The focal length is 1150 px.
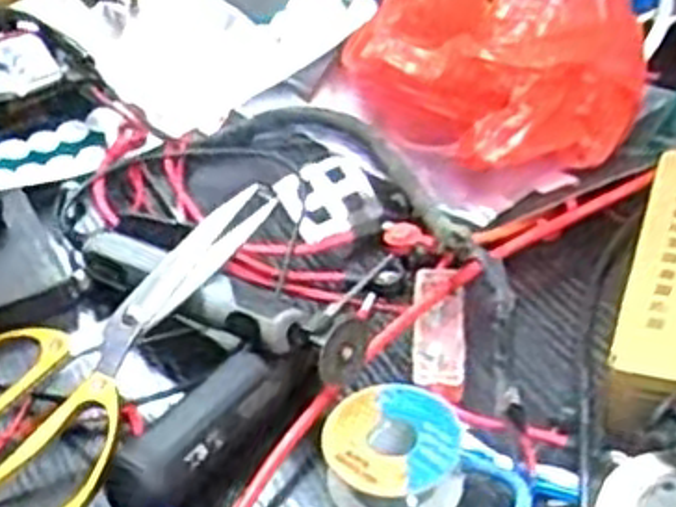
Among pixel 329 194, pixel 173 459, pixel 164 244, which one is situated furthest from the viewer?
pixel 329 194

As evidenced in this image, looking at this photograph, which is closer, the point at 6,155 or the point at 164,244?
the point at 164,244

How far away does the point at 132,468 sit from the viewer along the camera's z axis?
0.434m

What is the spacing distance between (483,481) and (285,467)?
0.264 feet

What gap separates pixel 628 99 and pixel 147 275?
0.846 feet

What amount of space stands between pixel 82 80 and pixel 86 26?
0.092 m

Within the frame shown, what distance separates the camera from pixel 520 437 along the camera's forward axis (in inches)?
18.42

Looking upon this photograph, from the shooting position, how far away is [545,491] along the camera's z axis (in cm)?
45.5

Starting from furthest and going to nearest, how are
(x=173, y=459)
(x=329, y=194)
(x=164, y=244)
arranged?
(x=329, y=194) → (x=164, y=244) → (x=173, y=459)

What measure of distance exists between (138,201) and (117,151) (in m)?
0.038

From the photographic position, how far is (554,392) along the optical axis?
497mm

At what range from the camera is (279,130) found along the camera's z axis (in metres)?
0.619

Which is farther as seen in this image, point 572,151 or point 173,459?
point 572,151

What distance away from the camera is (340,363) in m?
0.460

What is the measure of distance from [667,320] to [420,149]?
0.585ft

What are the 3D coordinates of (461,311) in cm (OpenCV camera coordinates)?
(5.6, 2.6, 52.4)

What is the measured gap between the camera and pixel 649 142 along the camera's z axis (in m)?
0.596

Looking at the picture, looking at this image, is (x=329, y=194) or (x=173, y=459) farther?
(x=329, y=194)

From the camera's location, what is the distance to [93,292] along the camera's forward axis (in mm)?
555

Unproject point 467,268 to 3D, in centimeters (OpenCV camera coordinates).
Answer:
(5.8, 0.7, 52.6)

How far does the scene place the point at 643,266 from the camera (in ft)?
1.648

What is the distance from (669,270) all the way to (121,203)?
0.289 metres

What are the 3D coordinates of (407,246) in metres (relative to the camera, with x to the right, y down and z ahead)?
(0.033, -0.004, 0.560)
